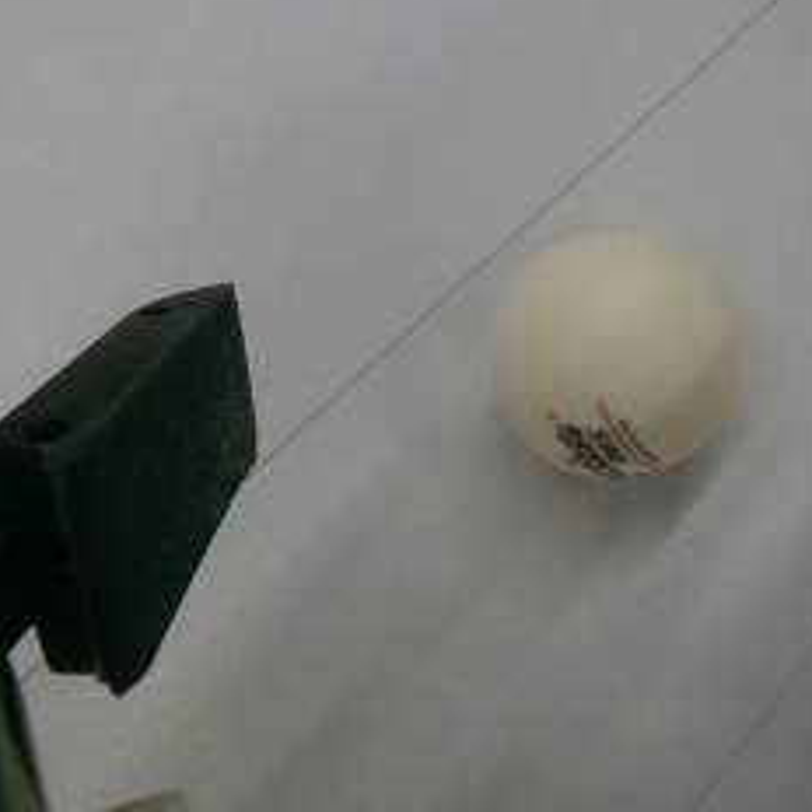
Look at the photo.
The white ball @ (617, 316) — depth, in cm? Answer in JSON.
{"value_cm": 10.5}
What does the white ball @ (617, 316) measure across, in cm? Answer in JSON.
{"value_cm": 3.6}
